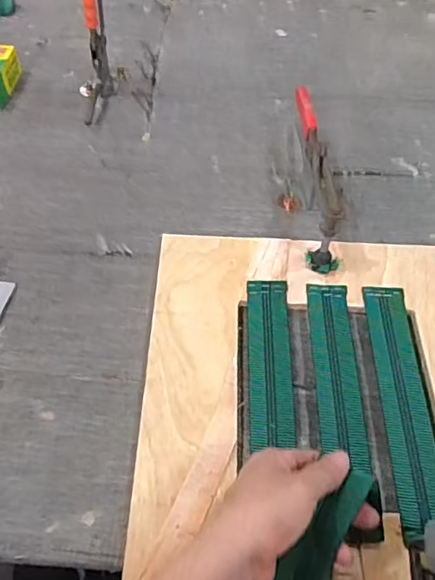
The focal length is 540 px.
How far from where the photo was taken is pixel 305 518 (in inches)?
16.17

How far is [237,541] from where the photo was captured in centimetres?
38.4

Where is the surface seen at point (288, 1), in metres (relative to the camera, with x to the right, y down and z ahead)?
(0.145, -0.593, 1.101)

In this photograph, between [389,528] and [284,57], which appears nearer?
[389,528]

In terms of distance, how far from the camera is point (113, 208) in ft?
2.48

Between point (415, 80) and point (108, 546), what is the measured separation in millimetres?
860

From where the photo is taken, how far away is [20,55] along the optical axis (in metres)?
0.98

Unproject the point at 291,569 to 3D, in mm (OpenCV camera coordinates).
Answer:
(59, 226, 450)

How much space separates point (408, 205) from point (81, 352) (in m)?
0.48

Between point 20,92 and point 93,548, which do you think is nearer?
point 93,548

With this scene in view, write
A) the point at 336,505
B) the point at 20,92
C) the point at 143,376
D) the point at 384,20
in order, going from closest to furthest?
the point at 336,505
the point at 143,376
the point at 20,92
the point at 384,20

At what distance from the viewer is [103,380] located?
0.60m

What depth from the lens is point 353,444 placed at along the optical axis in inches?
21.57

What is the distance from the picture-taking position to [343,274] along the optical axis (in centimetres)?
67.0

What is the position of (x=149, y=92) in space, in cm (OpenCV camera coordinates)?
(-11.8, -34.1, 91.6)

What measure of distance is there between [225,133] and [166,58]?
232 mm

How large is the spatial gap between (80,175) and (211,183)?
196mm

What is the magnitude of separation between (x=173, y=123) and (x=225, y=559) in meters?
0.68

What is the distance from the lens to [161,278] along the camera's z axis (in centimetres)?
66.8

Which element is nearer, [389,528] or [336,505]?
[336,505]

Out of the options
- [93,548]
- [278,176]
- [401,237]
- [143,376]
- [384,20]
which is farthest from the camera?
[384,20]

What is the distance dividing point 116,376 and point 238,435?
5.86 inches

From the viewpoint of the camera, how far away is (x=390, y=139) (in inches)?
33.55
